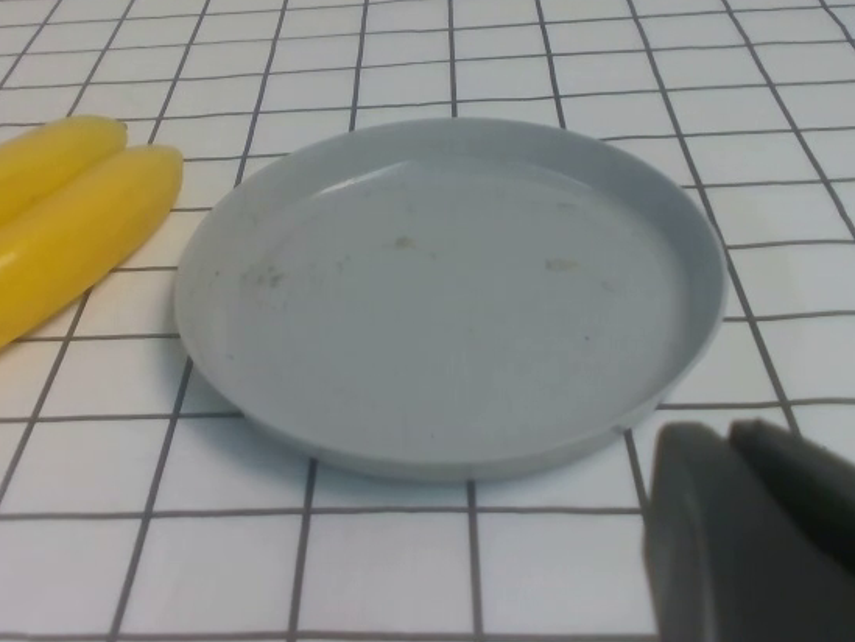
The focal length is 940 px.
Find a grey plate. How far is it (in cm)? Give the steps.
Location: (447, 301)
Endpoints: (175, 299), (723, 299)
Size in the image = 723 - 175 = 548 px
Actual size ~ 18.8 cm
Depth = focal length * actual size / size in the image = 940 * 18.8 / 548 = 32.2 cm
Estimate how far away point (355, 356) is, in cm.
33.2
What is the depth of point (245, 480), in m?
0.297
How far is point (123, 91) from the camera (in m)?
0.503
